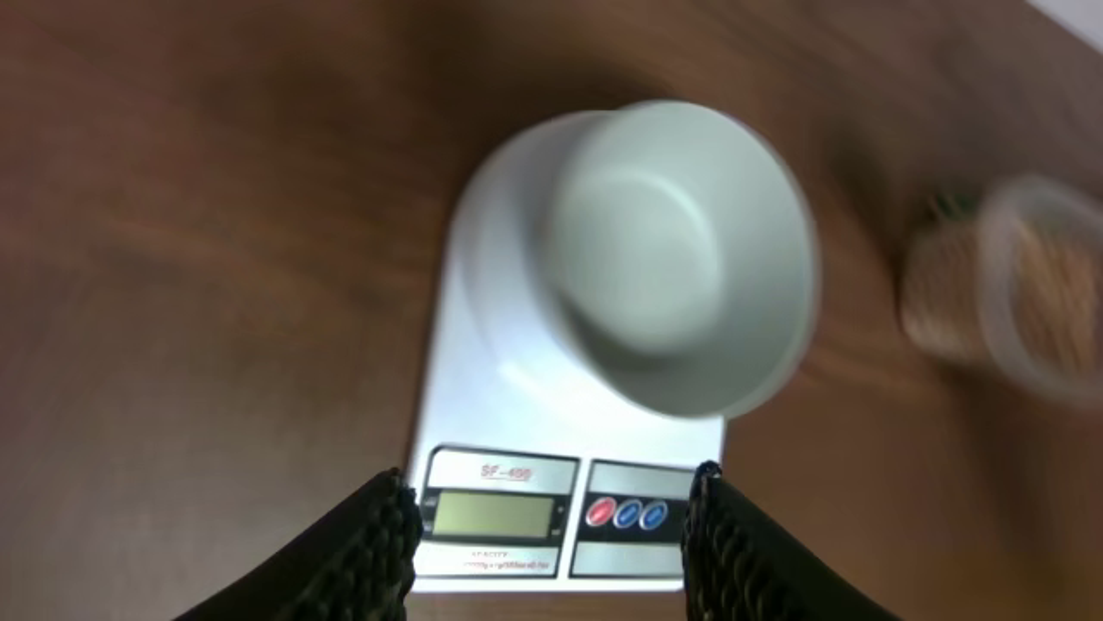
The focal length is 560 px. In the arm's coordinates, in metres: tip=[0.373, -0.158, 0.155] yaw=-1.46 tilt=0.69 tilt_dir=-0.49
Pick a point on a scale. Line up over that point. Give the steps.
Scale: at (554, 466)
Where the gripper would land: (395, 422)
Gap right in the picture ≈ 0.066 m
Gap up in the picture ≈ -0.019 m
Picture right, in the arm's axes = (cos(yaw), sin(yaw)) = (cos(-1.46), sin(-1.46)) = (0.111, -0.994)
Picture up, in the arm's axes = (-sin(yaw), cos(yaw)) = (0.994, 0.111)
Move = gap right * picture right + gap up * picture up = 0.066 * (0.111, -0.994) + (-0.019) * (0.994, 0.111) = (-0.012, -0.068) m
Goal = tip + move = (0.373, -0.158) + (-0.012, -0.068) = (0.361, -0.226) m
Length of the move = sqrt((-0.012)^2 + (-0.068)^2) = 0.069 m
Already lined up (within 0.02 m)? 0.069 >= 0.02, so no
